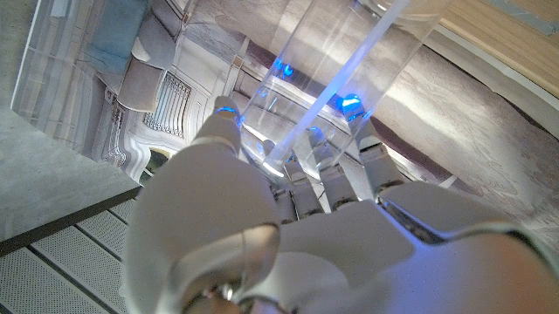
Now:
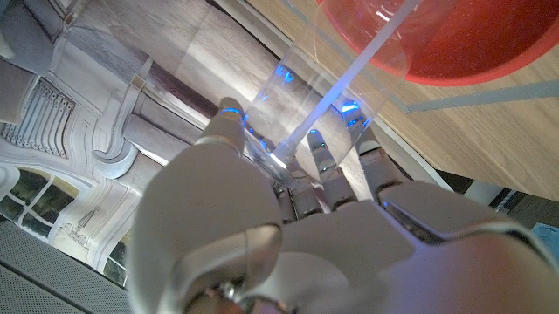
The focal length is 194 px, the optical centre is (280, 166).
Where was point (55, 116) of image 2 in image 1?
[177, 101]
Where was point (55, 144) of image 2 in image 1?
[177, 125]
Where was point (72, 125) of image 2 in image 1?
[189, 107]
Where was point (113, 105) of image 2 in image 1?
[219, 86]
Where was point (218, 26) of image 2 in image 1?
out of view
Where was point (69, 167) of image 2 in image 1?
[183, 146]
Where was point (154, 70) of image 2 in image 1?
[250, 48]
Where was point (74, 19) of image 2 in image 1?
[189, 18]
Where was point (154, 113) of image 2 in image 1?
[251, 88]
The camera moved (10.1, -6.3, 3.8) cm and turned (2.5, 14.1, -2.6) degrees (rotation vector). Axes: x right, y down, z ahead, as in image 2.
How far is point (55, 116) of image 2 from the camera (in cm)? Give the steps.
Same point in image 1: (177, 101)
Lens distortion: small
Corrected for the turn = (177, 101) rotated by (-2.5, -14.1, 2.6) degrees = (111, 93)
Disparity in x = 111 - 55 = 56 px
Pixels from centre = 111 - 280 = -169 px
Depth = (focal length · move right - pixels from centre · move ahead) / disparity = (194 · 10.1 - (-169) · 3.8) / 56 = (1959.4 - (-642.2)) / 56 = 2601.6 / 56 = 46.5 cm
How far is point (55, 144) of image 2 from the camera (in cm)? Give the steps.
Same point in image 1: (177, 125)
Lens distortion: small
Corrected for the turn = (177, 125) rotated by (-2.5, -14.1, 2.6) degrees = (109, 120)
Disparity in x = 109 - 55 = 54 px
Pixels from centre = 109 - 280 = -171 px
Depth = (focal length · move right - pixels from centre · move ahead) / disparity = (194 · 10.1 - (-171) · 3.8) / 54 = (1959.4 - (-649.8)) / 54 = 2609.2 / 54 = 48.3 cm
